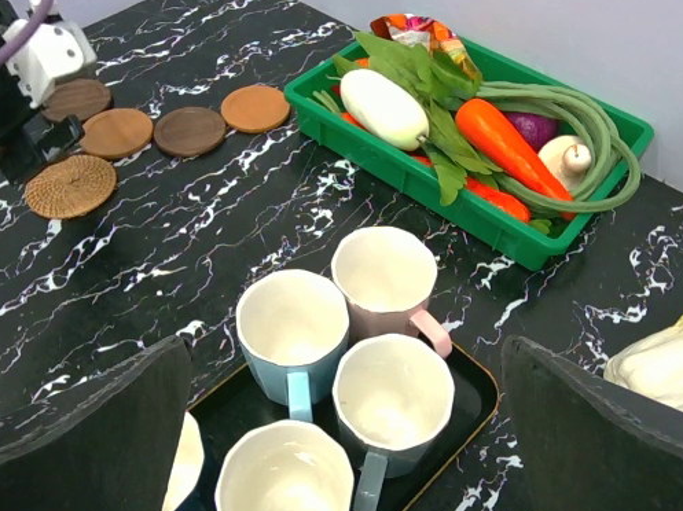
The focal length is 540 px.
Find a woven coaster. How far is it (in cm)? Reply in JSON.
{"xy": [72, 187], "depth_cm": 61.3}
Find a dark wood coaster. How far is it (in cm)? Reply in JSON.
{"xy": [188, 132], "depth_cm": 67.1}
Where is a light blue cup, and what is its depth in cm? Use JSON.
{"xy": [292, 315], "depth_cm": 42.0}
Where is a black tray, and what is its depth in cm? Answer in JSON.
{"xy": [234, 408], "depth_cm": 46.6}
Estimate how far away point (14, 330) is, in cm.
51.1
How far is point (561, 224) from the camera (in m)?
0.56
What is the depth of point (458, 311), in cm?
53.8
